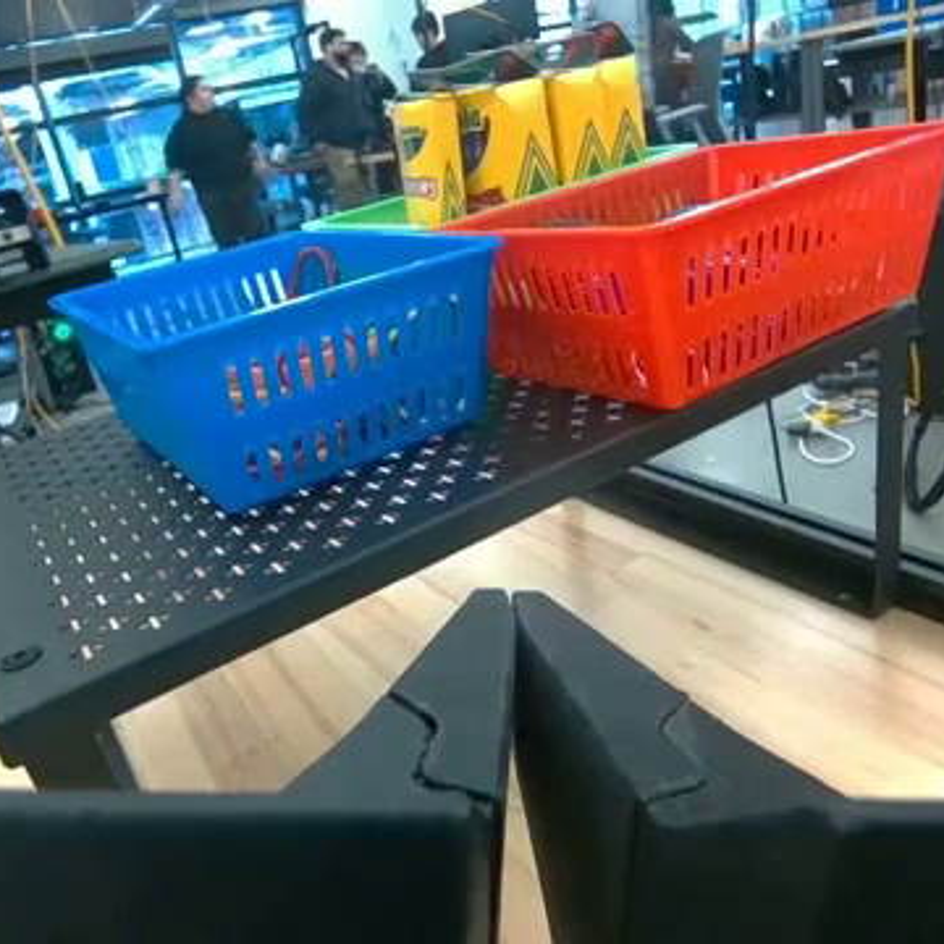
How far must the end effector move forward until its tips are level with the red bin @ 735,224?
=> 14.2 centimetres
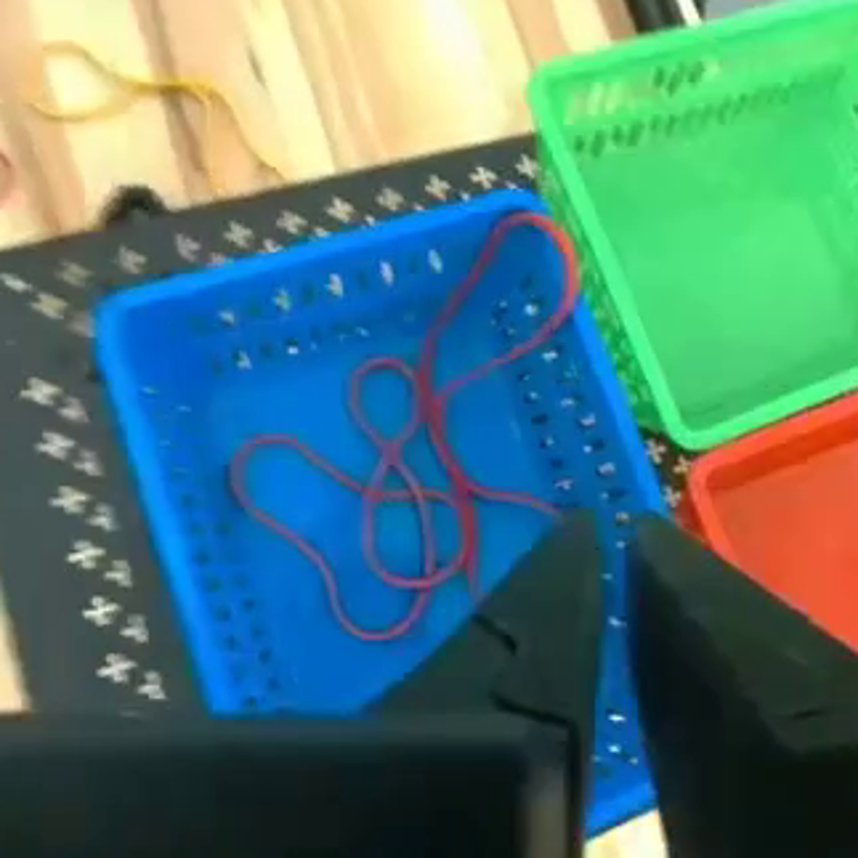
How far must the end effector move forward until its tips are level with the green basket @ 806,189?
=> 22.3 centimetres
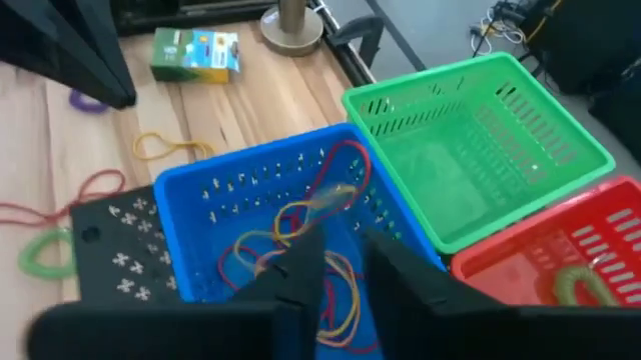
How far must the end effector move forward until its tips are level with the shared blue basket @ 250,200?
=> 8.3 centimetres
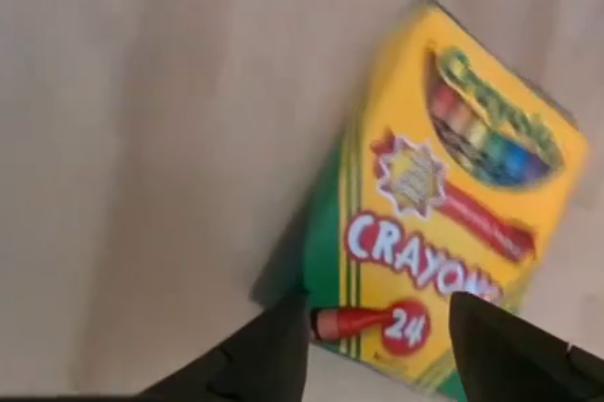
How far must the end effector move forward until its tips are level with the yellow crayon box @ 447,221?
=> 2.2 centimetres
